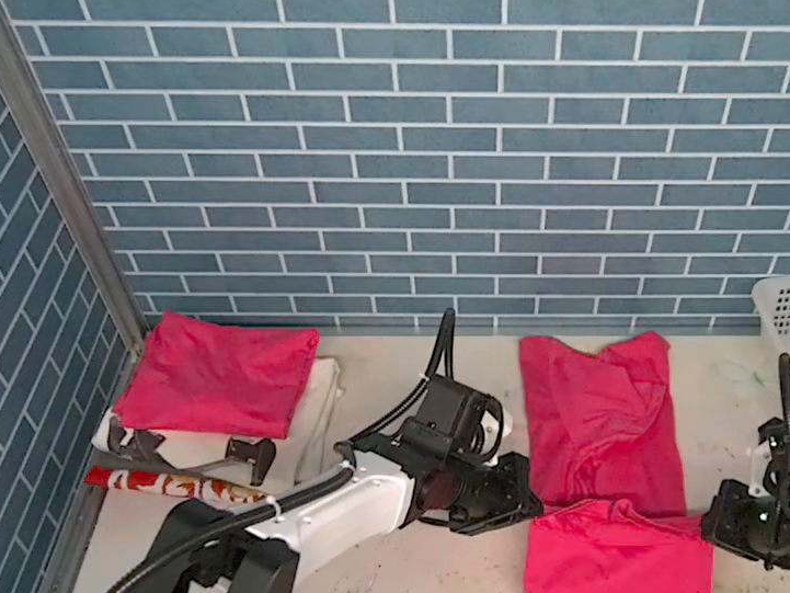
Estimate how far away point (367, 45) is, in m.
0.924
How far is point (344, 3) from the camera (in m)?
0.889
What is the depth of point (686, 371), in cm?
121.9
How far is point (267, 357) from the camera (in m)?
1.101
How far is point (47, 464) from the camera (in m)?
1.031
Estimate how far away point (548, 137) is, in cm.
101.5
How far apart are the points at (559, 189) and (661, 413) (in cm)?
33.7
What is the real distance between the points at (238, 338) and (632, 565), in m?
0.612
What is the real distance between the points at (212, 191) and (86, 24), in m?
0.236
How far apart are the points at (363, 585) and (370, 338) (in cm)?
42.5
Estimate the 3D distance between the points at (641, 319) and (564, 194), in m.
0.266
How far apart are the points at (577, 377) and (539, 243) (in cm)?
19.7
